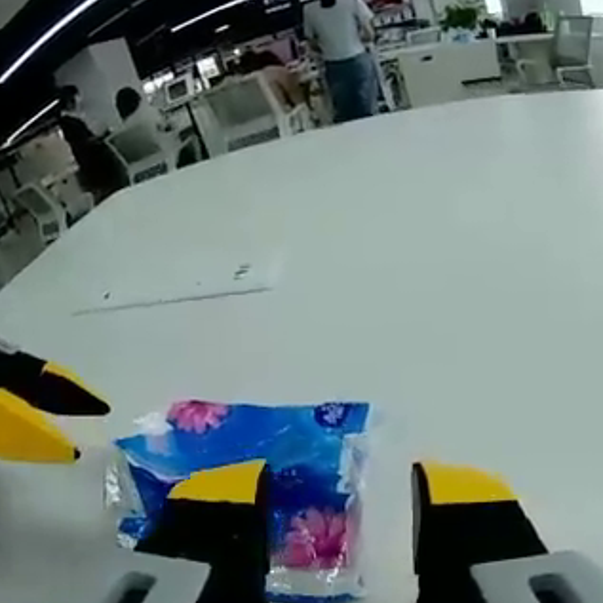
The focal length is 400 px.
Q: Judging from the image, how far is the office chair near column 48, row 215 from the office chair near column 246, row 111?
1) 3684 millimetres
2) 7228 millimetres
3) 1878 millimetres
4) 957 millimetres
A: 3)
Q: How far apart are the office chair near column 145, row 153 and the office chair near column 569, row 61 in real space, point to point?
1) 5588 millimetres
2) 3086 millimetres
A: 2)
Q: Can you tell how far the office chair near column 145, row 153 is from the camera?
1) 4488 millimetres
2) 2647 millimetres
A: 2)
